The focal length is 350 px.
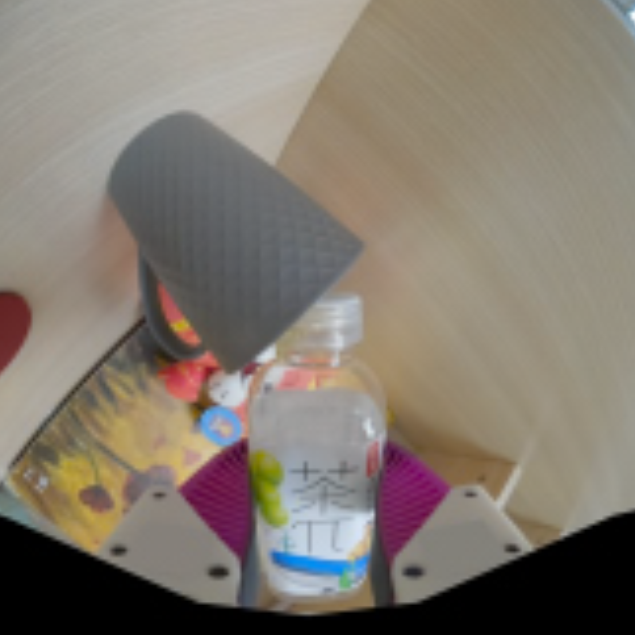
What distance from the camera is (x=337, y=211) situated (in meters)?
0.32

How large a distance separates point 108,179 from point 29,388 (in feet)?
0.72

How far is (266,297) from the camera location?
0.12 metres

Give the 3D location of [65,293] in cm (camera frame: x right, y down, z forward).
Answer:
(-16.0, -1.3, 17.6)

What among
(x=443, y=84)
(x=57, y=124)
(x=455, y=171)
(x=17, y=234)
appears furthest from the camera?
(x=455, y=171)

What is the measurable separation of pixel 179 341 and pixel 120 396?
0.801 feet

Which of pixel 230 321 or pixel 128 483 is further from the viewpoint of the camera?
pixel 128 483

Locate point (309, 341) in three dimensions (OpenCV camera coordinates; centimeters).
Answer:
(-0.3, 0.8, 12.1)

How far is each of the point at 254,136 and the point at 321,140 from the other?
62mm

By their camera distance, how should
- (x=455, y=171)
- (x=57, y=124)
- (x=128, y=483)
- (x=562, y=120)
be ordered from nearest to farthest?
(x=57, y=124) → (x=562, y=120) → (x=455, y=171) → (x=128, y=483)

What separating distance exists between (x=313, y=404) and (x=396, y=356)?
0.34m

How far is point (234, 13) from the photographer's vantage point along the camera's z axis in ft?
0.30

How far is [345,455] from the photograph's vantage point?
4.29 inches

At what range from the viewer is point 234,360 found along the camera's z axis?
0.13 meters

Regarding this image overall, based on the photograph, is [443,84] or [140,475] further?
[140,475]

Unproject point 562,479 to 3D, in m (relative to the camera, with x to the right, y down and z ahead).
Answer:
(0.344, 0.231, 0.346)

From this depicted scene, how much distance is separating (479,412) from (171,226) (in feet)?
1.30

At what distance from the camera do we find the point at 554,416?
288mm

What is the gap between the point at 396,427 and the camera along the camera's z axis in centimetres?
61.9

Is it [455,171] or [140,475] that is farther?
[140,475]

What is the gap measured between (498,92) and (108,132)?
0.632 ft

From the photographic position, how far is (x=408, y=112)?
0.19 meters

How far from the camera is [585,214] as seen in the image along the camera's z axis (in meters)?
0.15
